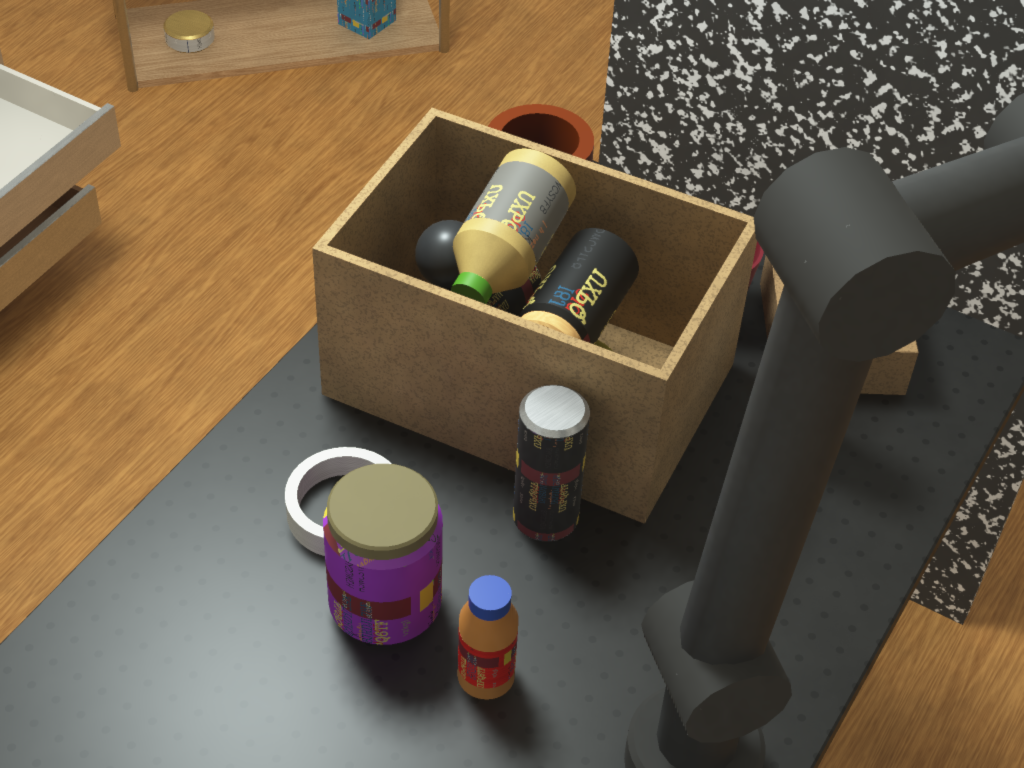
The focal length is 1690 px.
[request] Find the distance between the bottle located at (511,224) and the camera.
[reply] That's 1.33m.
[request] Which is farther away in this picture, the spot at (461,167) or the spot at (409,519)?
[reply] The spot at (461,167) is further away.
[request] Estimate how far from the lens the jar located at (383,553) is.
[reply] It's roughly 1.19m from the lens.
[request] Let me know the depth of the can located at (550,462).
[reply] I'd say 1.27m.
[request] what depth is the spot at (360,581) at
[reply] Roughly 1.22m from the viewpoint.
[request] Guess how far the spot at (463,381) is from the lens.
[reply] Approximately 1.35m.
